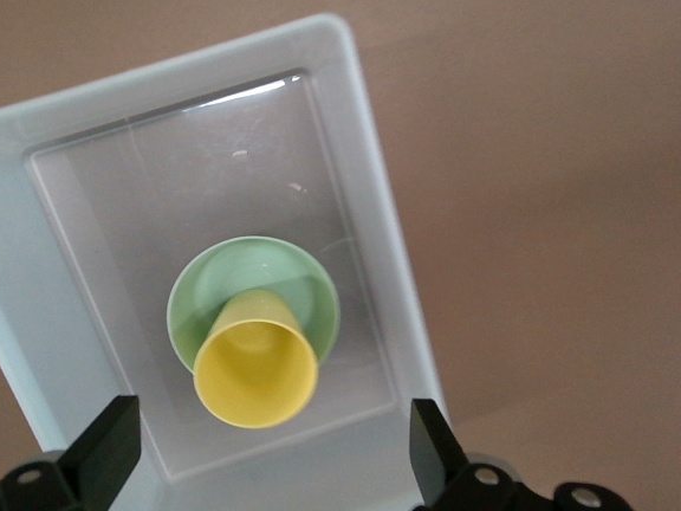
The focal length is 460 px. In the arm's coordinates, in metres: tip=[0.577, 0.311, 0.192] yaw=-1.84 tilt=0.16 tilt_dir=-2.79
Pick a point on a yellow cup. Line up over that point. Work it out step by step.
Yellow cup: pixel (257, 363)
Spot straight below the gripper: (269, 257)
Error right in the picture ≈ -0.012 m
Error up in the picture ≈ -0.075 m
Picture right, in the arm's axes = (cos(yaw), sin(yaw)) = (cos(-1.84), sin(-1.84)) = (-0.266, -0.964)
Picture up, in the arm's axes = (-sin(yaw), cos(yaw)) = (0.964, -0.266)
Move = error right × picture right + error up × picture up = -0.012 × (-0.266, -0.964) + (-0.075) × (0.964, -0.266) = (-0.069, 0.032) m
Target = tip + move = (0.577, 0.311) + (-0.069, 0.032) = (0.508, 0.343) m
Length of the move = √((-0.069)² + 0.032²) = 0.076 m
Already lined up (within 0.02 m)? 0.076 ≥ 0.02, so no
